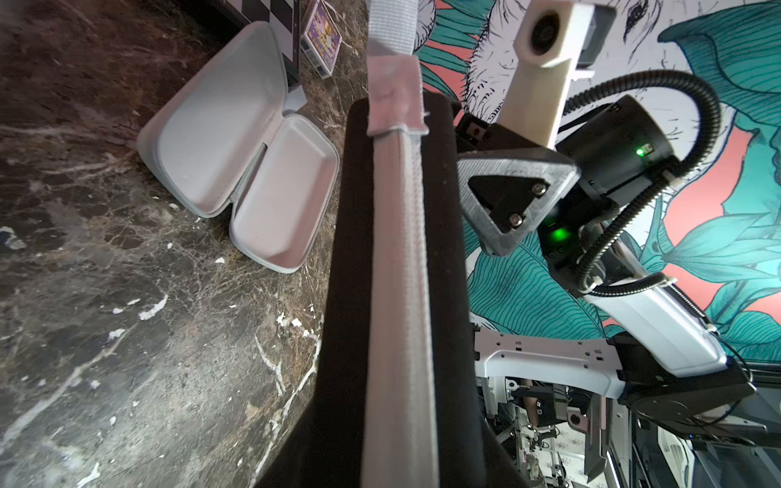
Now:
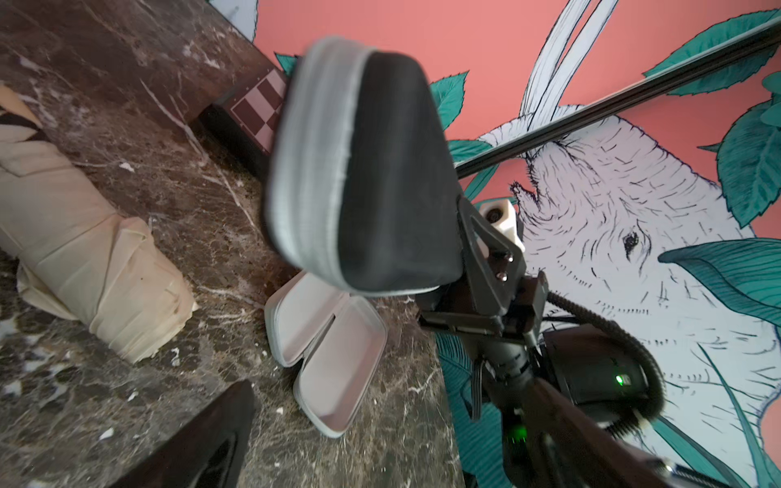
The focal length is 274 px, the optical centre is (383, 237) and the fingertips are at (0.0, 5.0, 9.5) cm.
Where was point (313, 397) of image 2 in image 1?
[256, 240]
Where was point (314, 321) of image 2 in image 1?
[237, 156]
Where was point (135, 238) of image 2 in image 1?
out of view
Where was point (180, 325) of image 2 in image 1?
out of view
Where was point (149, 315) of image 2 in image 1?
out of view
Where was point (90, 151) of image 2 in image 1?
out of view
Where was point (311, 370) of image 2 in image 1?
[247, 213]
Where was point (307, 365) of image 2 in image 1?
[240, 209]
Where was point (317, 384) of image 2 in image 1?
[260, 226]
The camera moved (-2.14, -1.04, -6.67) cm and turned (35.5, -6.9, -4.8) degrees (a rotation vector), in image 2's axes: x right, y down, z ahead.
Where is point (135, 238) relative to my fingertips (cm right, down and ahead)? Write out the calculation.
Same point in image 1: out of view, so can't triangulate
Depth ≈ 17.2 cm
Right of the camera = (x - centre x) × depth / focal length = (135 - 383) × 17.2 / 274 = -15.6 cm
Down from the camera = (y - centre y) × depth / focal length = (238 - 237) × 17.2 / 274 = 0.1 cm
Offset = (right, down, depth) - fingertips = (-15.6, 0.1, 17.2) - (0.0, 5.0, 9.5) = (-15.6, -4.9, 7.7) cm
Between the fingers? no
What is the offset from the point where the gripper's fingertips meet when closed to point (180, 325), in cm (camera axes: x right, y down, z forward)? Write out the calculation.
Same point in image 1: out of view, so can't triangulate
Depth ≈ 18.6 cm
Right of the camera ≈ -13.8 cm
Down from the camera ≈ 5.7 cm
Offset = (right, down, depth) - fingertips = (-13.8, 5.7, 18.6) - (0.0, 5.0, 9.5) = (-13.8, 0.7, 9.1) cm
Between the fingers? no
